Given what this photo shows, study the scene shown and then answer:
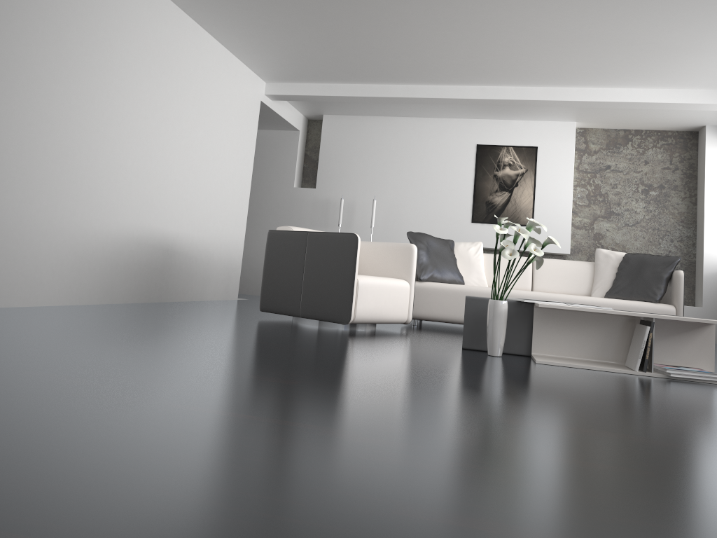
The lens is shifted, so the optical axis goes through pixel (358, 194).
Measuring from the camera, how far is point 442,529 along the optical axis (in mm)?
940

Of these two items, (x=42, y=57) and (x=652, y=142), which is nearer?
(x=42, y=57)

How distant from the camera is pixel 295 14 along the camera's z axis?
17.0ft

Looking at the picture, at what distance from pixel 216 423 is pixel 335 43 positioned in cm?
474

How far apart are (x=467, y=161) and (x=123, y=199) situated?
14.7 ft

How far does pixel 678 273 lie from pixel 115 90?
457 cm

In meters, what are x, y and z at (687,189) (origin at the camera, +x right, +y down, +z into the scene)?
(3.98, -0.07, 7.44)

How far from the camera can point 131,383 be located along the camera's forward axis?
1.80 metres

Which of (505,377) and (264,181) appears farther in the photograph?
(264,181)

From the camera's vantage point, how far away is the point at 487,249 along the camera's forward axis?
782 centimetres

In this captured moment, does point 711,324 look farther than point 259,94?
No

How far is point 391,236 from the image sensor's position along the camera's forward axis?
311 inches

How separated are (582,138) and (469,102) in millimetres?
1981

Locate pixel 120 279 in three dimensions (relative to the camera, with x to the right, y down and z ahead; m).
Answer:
(-1.81, 0.65, 4.70)

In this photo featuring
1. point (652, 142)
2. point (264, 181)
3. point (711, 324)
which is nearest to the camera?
point (711, 324)

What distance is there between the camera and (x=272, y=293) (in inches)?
179

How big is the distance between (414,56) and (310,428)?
4848 millimetres

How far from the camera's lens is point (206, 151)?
588cm

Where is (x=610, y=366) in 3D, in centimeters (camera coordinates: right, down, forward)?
(137, 93, 335)

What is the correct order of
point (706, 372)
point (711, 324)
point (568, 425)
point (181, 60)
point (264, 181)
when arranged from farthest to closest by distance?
point (264, 181) → point (181, 60) → point (711, 324) → point (706, 372) → point (568, 425)

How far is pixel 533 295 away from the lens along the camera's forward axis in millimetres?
5098

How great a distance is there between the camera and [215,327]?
11.8 ft

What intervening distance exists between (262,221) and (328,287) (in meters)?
4.28
